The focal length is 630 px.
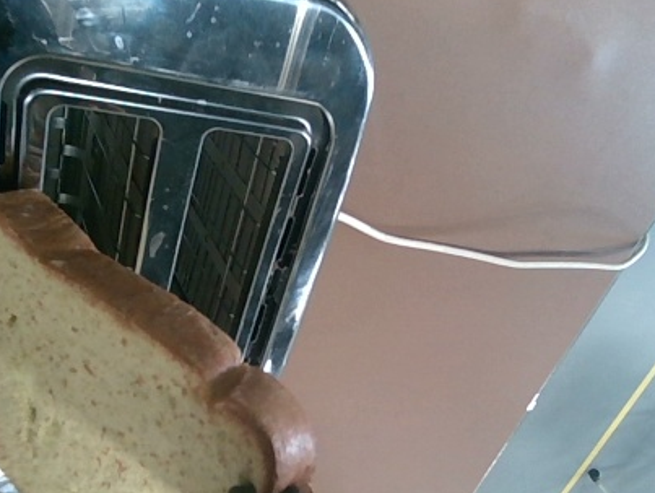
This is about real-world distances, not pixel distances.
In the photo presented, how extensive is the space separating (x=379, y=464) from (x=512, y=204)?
0.342m

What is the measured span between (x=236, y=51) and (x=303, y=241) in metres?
0.089

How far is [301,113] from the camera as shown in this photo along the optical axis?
0.785 ft

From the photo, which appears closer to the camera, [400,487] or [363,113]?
[363,113]

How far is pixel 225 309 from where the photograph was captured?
0.976ft

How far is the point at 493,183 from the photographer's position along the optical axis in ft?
1.868

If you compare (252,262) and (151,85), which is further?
(252,262)

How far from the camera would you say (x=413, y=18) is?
1.481 feet

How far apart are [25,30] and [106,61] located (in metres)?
0.024

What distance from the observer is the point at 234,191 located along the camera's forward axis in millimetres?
280

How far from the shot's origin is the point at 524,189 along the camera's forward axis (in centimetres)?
59.0

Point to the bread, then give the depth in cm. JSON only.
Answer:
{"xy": [111, 425], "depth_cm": 18.1}

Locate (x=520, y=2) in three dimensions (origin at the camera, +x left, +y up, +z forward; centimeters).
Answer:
(-14.3, 18.0, 48.4)

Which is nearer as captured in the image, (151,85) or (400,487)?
(151,85)

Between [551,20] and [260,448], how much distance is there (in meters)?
0.464

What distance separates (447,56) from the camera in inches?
18.89

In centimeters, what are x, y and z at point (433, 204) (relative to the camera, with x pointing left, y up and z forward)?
(-9.0, 3.6, 55.1)

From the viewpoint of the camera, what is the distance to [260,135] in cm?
23.8
